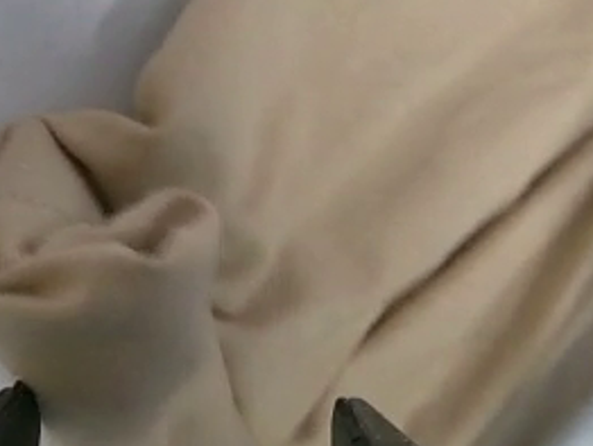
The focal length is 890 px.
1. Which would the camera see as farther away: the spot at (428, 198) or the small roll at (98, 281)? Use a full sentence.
Of the spot at (428, 198) and the small roll at (98, 281), the more remote from the camera is the spot at (428, 198).
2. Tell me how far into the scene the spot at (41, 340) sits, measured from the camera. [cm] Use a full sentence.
The camera sees the spot at (41, 340) at a depth of 15.5 centimeters.
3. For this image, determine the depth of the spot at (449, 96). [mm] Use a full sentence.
From the viewpoint of this photo, the spot at (449, 96) is 223 millimeters away.
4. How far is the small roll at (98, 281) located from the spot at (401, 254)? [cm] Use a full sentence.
The distance from the small roll at (98, 281) to the spot at (401, 254) is 9.5 centimeters.
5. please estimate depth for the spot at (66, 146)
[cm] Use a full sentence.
The distance from the camera to the spot at (66, 146) is 16.8 centimeters.
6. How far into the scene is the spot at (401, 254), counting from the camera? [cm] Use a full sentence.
The range from the camera to the spot at (401, 254) is 22.7 centimeters.
